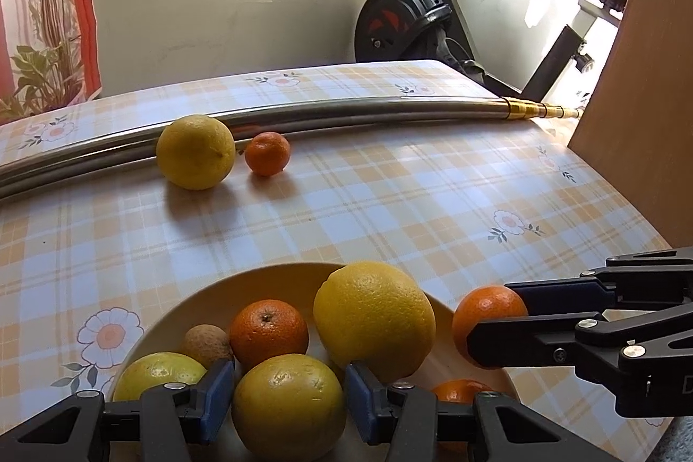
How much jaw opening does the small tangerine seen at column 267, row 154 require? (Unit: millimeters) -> I'd put it at 36 millimeters.
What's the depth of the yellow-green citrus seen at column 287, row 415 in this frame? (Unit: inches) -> About 5.6 inches from the camera.
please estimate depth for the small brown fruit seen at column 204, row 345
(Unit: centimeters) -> Depth: 17.9 centimeters.
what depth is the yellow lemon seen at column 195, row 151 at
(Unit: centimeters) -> Depth: 25.7 centimeters.
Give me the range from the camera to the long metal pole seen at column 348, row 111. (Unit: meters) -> About 0.354 meters from the camera.
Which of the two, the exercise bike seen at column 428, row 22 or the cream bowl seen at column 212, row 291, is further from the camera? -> The exercise bike is farther.
